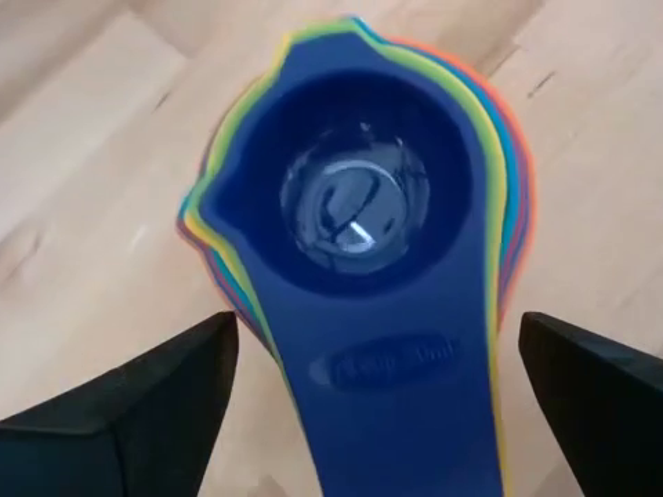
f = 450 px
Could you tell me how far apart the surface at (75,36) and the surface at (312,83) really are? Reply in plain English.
That's roughly 15.4 centimetres.
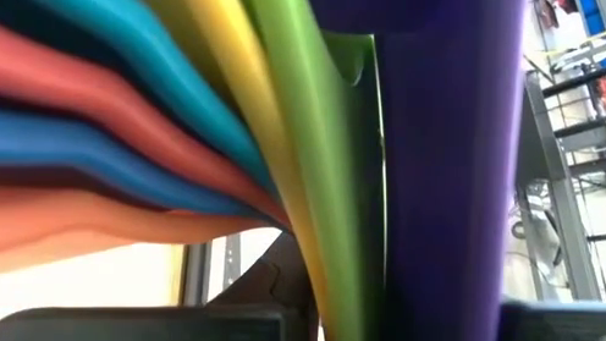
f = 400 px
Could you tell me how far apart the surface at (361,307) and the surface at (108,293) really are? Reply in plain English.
That's roughly 30.4 centimetres.
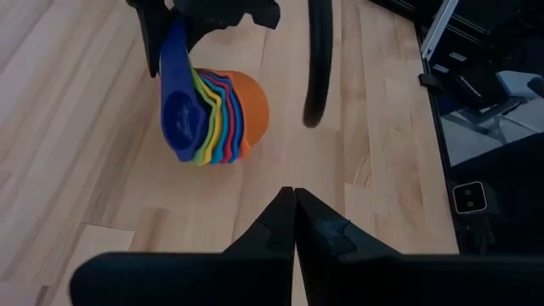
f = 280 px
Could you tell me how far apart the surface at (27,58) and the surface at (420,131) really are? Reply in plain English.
That's roughly 54.5 centimetres.
